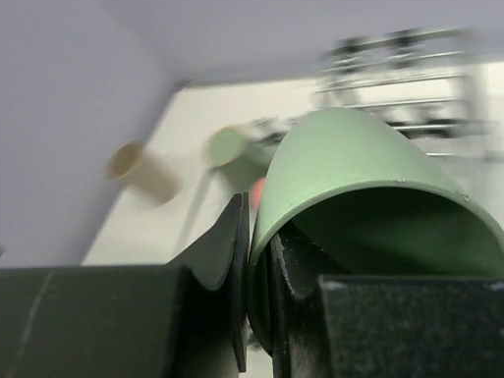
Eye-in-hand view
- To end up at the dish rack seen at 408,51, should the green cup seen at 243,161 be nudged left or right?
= right
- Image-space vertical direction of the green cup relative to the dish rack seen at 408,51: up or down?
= down
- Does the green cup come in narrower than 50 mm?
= no
